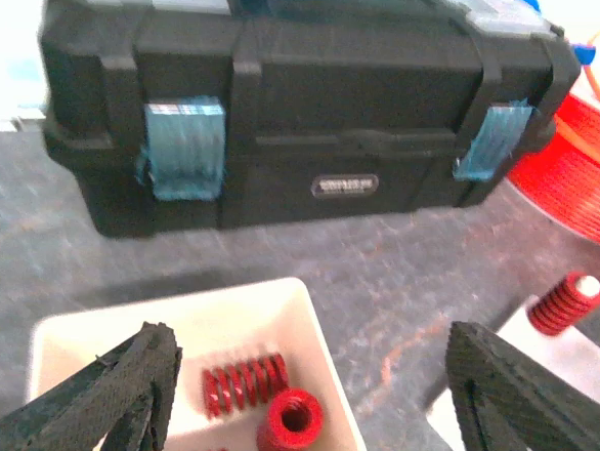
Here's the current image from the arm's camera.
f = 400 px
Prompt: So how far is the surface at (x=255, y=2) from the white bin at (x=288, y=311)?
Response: 7.8 inches

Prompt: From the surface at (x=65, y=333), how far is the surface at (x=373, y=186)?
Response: 10.2 inches

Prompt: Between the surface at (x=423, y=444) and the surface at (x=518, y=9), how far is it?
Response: 14.7 inches

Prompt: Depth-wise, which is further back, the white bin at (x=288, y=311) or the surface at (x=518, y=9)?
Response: the surface at (x=518, y=9)

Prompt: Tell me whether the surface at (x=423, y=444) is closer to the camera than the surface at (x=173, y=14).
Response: no

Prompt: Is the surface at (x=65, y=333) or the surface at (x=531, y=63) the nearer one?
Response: the surface at (x=65, y=333)

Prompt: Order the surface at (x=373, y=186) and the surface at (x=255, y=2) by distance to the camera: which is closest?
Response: the surface at (x=255, y=2)

